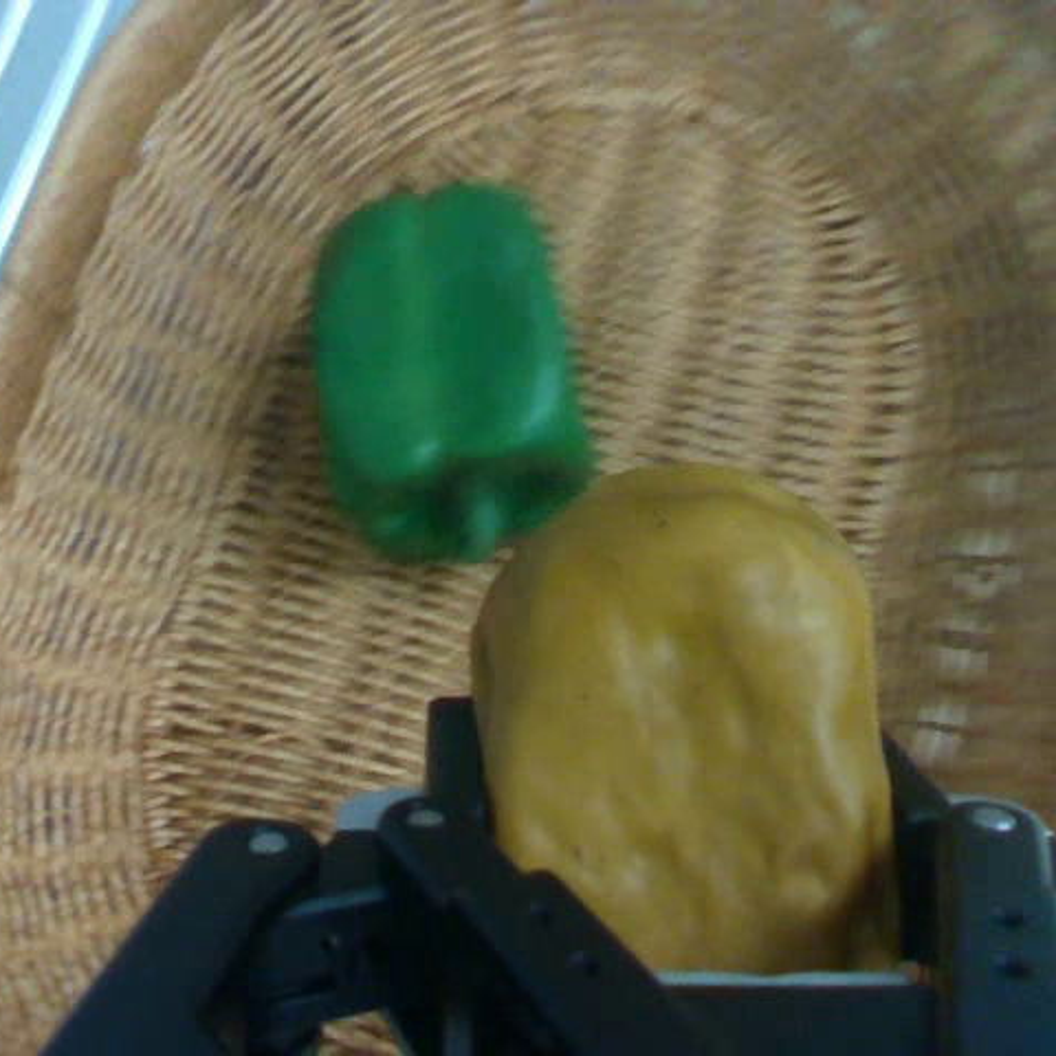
**Passing an item from the spot of the yellow-brown potato to the spot of the green pepper at [452, 408], which image direction does it move: left or right? Answer in JSON.**
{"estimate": "left"}

**If you spun the picture half a turn, which of the yellow-brown potato or the green pepper at [452, 408] would sit higher in the frame? Answer in JSON.**
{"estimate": "the yellow-brown potato"}

**If a person described the green pepper at [452, 408] as being to the left of the yellow-brown potato here, did they get it right? Answer in JSON.**
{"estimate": "yes"}

